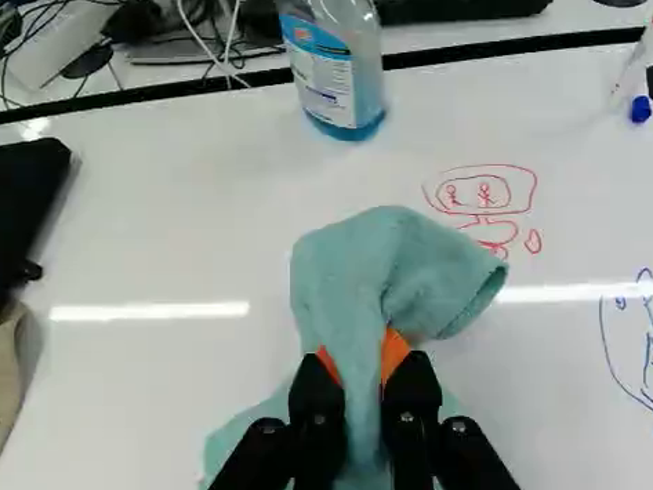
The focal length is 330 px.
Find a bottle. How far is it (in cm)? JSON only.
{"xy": [330, 31], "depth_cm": 29.2}
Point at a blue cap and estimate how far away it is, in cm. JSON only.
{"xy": [641, 108], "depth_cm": 34.8}
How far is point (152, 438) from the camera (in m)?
0.27
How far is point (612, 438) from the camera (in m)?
0.23
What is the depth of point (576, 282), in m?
0.29
